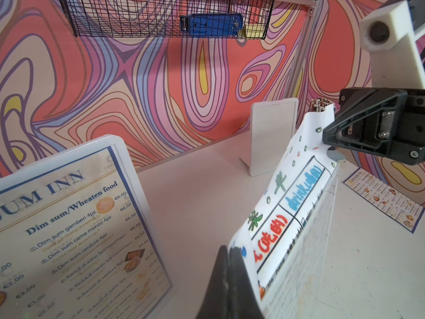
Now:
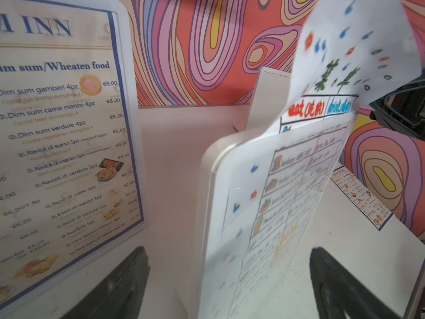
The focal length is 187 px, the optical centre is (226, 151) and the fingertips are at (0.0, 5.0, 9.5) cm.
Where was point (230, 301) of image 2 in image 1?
out of view
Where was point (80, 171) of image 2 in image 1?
[110, 271]
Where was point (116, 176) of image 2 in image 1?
[140, 262]
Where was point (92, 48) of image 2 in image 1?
[101, 178]
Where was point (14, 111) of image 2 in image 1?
[52, 252]
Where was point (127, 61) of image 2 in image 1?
[130, 173]
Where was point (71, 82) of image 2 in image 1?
[90, 211]
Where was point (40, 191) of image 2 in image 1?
[81, 301]
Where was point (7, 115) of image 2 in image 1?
[47, 258]
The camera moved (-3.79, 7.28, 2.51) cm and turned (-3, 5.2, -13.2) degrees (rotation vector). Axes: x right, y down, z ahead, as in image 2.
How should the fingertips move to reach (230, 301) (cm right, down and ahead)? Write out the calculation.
Match in image 1: out of view, so can't triangulate
Depth by eye ~ 17.6 cm
Right of the camera ~ 0.4 cm
Down from the camera ~ 13.2 cm
Offset = (right, down, depth) - fingertips = (0.4, 13.2, 17.6) - (0.0, 5.0, 9.5) = (0.4, 8.2, 8.1) cm
If I closed now, would that point be between the fingertips? no
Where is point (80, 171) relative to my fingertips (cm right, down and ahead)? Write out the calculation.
Match in image 1: (110, 271)
Lens distortion: small, but non-square pixels can throw off triangulation
Depth by eye ~ 20.7 cm
Right of the camera ~ -16.3 cm
Down from the camera ~ 2.0 cm
Offset = (right, down, depth) - fingertips = (-16.3, 2.0, 20.7) - (0.0, 5.0, 9.5) = (-16.3, -3.0, 11.2) cm
If I closed now, would that point be between the fingertips? no
